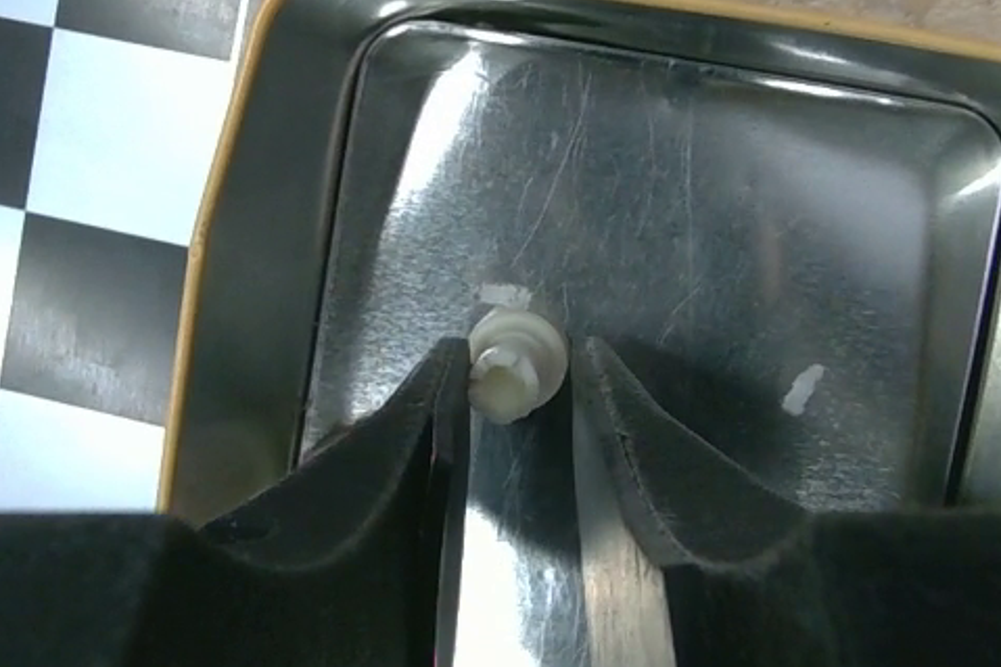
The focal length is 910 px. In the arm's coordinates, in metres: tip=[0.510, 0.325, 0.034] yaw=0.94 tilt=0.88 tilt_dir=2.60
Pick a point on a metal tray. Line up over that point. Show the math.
Metal tray: pixel (841, 210)
Where the gripper would land: (519, 353)
Gap right in the image ≈ 0.055 m
Gap up in the image ≈ 0.024 m
Image right, in the arm's axes = (cos(yaw), sin(yaw)) = (cos(0.94), sin(0.94)) = (0.590, 0.808)
Image up, in the arm's axes = (-sin(yaw), cos(yaw)) = (-0.808, 0.590)
Move = gap right × image right + gap up × image up = 0.055 × (0.590, 0.808) + 0.024 × (-0.808, 0.590) = (0.013, 0.059) m
Target = tip + move = (0.510, 0.325) + (0.013, 0.059) = (0.523, 0.384) m
Distance to move = √(0.013² + 0.059²) = 0.060 m
Lined up before the move (within 0.02 m)? 0.060 ≥ 0.02, so no
